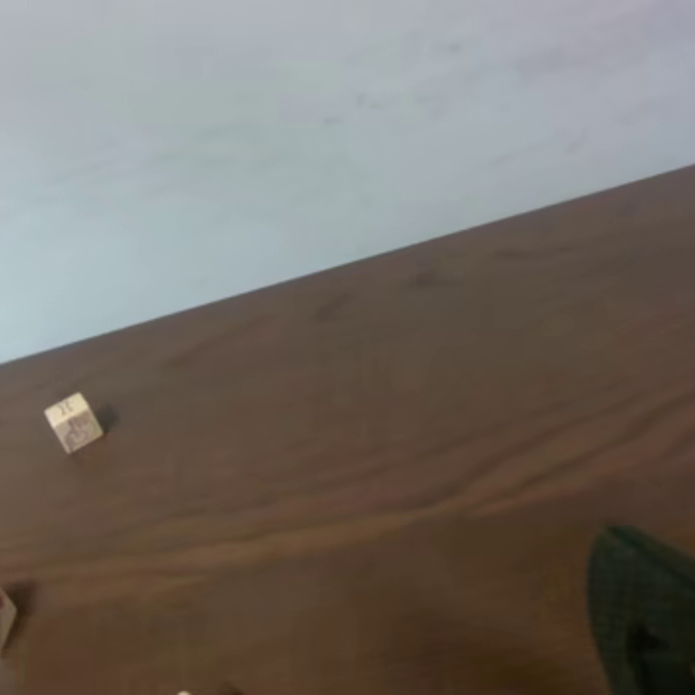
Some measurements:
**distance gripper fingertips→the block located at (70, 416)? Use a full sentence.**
Right now, the block located at (70, 416) is 40.0cm from the gripper tips.

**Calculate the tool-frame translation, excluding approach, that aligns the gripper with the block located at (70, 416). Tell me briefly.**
The gripper should go 15.2cm to the left and 17.0cm down.

